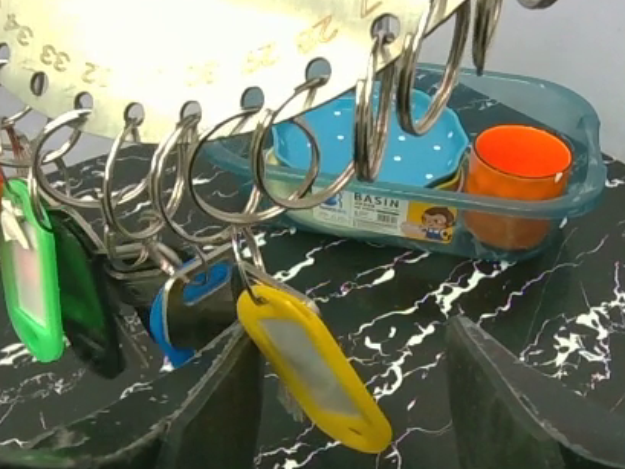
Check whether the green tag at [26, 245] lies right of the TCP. No
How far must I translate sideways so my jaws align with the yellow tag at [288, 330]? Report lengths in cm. About 1.3 cm left.
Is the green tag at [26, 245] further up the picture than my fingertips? Yes.
